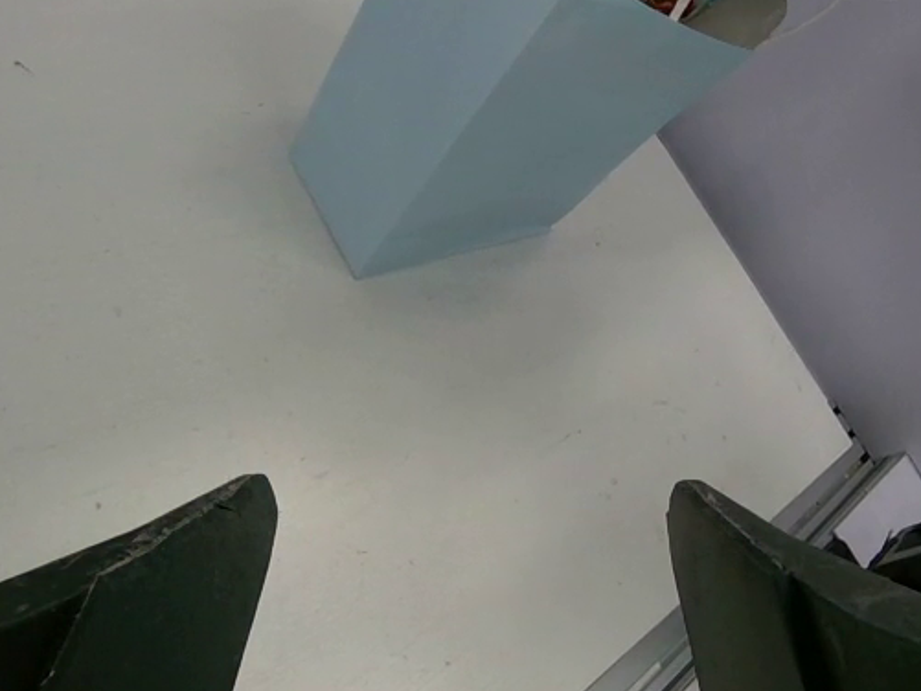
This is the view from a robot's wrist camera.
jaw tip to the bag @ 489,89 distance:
11.6 inches.
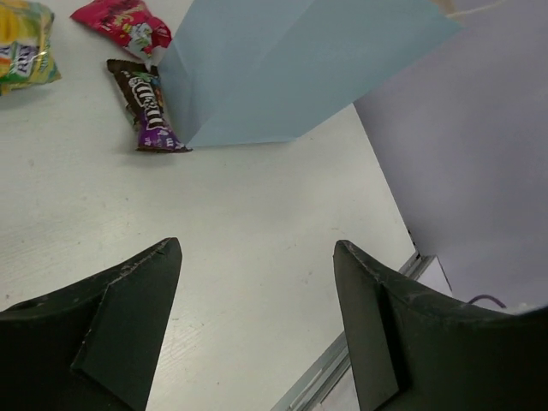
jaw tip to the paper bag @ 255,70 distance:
8.2 inches.
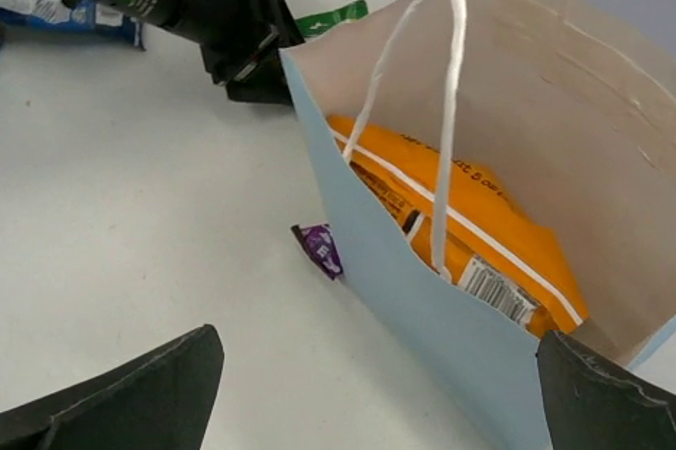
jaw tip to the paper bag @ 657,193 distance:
8.4 inches.
